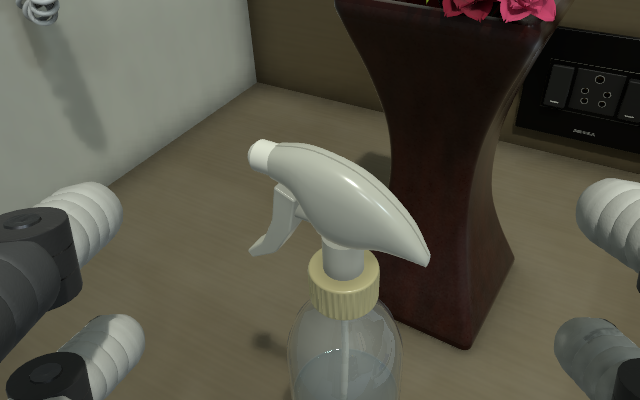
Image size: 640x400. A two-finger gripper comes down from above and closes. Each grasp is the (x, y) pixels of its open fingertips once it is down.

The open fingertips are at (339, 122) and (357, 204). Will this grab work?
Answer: No

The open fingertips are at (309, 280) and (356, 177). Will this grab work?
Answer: Yes

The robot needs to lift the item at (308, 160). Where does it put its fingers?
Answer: [[304, 266], [404, 199]]

